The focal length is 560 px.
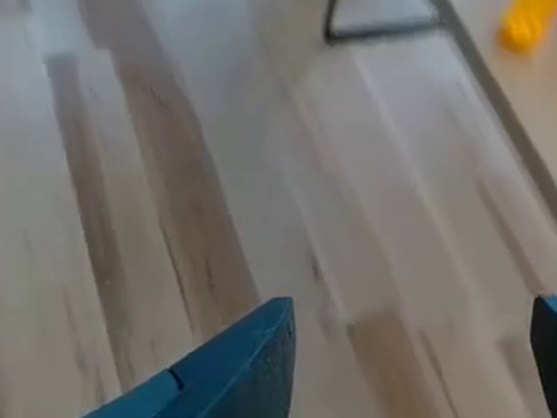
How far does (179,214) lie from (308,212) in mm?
84

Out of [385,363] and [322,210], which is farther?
[322,210]

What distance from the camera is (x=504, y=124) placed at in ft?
0.845

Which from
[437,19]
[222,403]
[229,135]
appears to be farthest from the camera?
[437,19]

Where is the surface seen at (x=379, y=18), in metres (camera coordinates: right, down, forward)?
(0.087, -0.164, 0.476)

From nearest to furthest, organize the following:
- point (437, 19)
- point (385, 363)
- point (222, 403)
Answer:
point (222, 403)
point (385, 363)
point (437, 19)

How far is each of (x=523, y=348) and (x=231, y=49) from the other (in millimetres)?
308

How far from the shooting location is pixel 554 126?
0.248 m

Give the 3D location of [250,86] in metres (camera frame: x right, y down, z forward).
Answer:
(-0.019, -0.091, 0.429)

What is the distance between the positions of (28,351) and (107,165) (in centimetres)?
12.4

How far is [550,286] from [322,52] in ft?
0.831

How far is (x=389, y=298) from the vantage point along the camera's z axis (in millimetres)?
360

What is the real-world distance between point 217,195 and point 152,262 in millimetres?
61

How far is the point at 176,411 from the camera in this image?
0.213 ft

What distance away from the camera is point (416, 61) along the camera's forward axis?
45.9cm

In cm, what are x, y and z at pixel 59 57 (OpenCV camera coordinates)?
(-15.2, -10.6, 42.5)

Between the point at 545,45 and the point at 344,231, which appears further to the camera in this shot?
the point at 344,231

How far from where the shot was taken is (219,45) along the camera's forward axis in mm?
444

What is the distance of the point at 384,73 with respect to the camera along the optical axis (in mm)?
449

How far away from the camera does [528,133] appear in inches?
9.66

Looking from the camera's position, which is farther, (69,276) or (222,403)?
(69,276)

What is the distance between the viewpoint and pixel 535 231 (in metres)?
0.393

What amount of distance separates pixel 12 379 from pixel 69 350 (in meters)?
0.030
